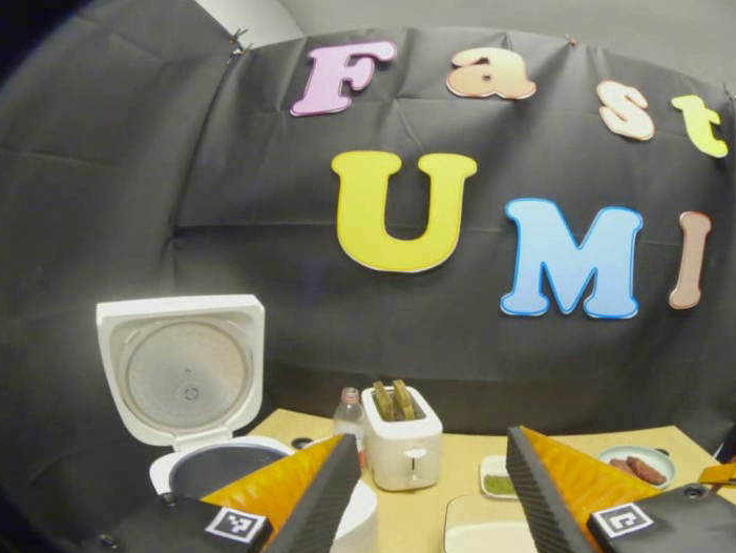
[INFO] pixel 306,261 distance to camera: 33.1 in
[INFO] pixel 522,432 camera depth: 4.8 in
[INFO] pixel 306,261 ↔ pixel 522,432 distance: 30.0 in
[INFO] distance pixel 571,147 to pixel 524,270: 15.9 in
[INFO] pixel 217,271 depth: 35.0 in
